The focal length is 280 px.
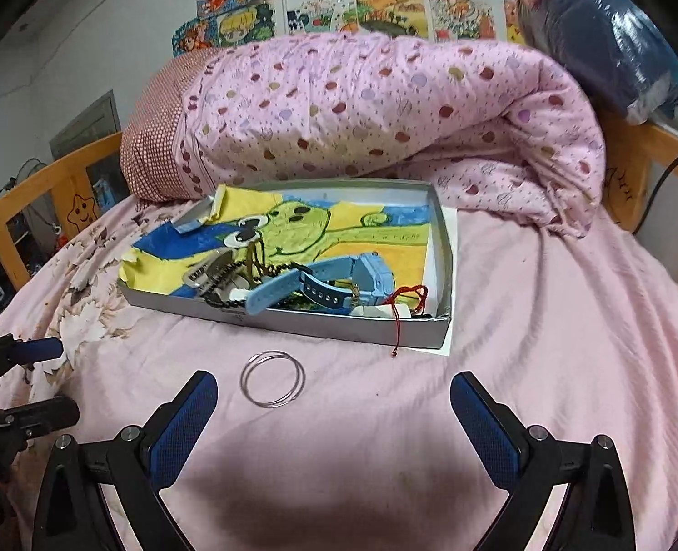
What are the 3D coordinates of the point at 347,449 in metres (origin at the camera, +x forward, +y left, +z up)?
(0.138, -0.005, -0.099)

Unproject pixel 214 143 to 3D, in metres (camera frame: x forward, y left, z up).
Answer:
(0.374, 0.194, 0.212)

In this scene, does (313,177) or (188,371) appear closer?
(188,371)

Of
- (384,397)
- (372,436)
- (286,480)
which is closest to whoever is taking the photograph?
(286,480)

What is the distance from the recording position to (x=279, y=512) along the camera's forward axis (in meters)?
0.11

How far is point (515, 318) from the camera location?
0.630 feet

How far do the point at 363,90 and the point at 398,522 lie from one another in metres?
0.41

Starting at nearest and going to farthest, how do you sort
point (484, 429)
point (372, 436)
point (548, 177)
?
1. point (484, 429)
2. point (372, 436)
3. point (548, 177)

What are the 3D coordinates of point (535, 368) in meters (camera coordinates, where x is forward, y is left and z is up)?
(0.151, -0.137, -0.061)

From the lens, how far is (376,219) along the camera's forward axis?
0.35 meters

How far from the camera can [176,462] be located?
61mm

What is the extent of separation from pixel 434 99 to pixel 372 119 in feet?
0.27

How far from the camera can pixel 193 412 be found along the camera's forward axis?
0.262ft

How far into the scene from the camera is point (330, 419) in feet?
0.51

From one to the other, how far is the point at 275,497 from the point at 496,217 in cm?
38.8

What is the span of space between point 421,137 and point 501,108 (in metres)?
0.12

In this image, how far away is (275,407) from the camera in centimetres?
16.5

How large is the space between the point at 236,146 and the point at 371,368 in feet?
1.21

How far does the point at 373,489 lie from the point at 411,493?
2.1 cm

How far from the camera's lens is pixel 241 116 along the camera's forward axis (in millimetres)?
363

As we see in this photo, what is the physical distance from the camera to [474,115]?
0.28 m

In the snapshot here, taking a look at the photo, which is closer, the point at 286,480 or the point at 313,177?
the point at 286,480

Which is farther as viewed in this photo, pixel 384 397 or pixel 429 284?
pixel 429 284
